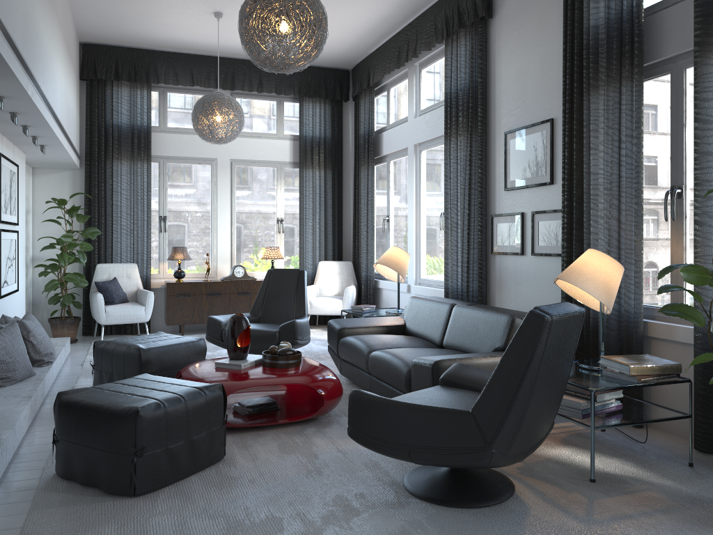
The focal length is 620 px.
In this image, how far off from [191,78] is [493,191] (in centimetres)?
408

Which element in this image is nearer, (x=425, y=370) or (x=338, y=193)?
(x=425, y=370)

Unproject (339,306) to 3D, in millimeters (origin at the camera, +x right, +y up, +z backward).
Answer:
(-199, -738, -7182)

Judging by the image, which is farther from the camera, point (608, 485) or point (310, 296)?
point (310, 296)

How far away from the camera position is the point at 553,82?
4350 millimetres

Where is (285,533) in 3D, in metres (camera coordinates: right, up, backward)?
(-0.26, -1.05, -2.23)

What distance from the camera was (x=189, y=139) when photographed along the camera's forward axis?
24.4 ft

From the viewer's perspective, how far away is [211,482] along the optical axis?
272 cm

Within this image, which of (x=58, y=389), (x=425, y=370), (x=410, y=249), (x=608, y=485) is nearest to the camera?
(x=608, y=485)

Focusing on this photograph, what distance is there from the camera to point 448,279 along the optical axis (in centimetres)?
558

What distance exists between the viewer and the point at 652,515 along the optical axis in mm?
2369

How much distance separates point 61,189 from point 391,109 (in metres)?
3.86

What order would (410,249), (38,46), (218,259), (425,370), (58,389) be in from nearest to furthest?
(425,370), (38,46), (58,389), (410,249), (218,259)

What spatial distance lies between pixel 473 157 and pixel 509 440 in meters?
3.27

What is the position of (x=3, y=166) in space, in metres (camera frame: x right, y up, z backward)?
(-2.69, 0.58, -4.71)

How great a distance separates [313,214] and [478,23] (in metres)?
3.43

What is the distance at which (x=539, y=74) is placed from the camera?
4.50 m

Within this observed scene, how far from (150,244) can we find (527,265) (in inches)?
176

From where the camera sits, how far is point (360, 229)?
25.3 ft

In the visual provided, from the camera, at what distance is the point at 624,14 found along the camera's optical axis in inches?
143

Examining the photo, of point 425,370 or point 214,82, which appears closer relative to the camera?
point 425,370

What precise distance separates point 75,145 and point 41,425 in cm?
371

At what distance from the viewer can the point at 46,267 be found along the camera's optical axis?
6.42 meters
